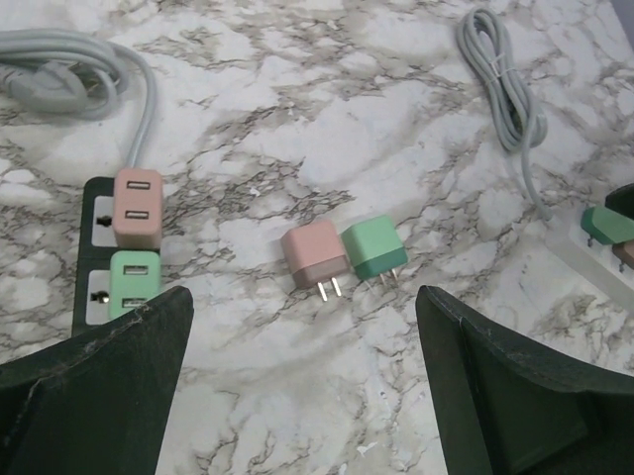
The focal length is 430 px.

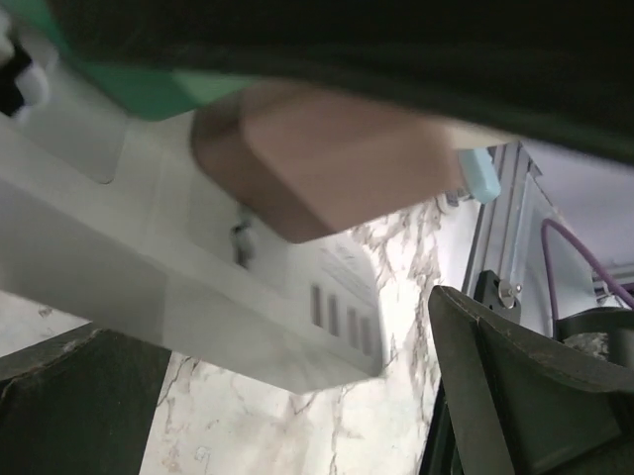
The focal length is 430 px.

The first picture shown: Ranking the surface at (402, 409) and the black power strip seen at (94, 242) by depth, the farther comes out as the surface at (402, 409).
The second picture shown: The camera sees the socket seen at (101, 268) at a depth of 6.9 centimeters.
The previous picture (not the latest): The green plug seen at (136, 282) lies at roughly 23.4 centimeters from the camera.
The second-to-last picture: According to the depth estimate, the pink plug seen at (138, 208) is 24.6 centimeters from the camera.
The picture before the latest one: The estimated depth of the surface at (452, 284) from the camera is 40.4 centimeters.
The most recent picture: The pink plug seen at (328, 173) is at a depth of 8.2 centimeters.
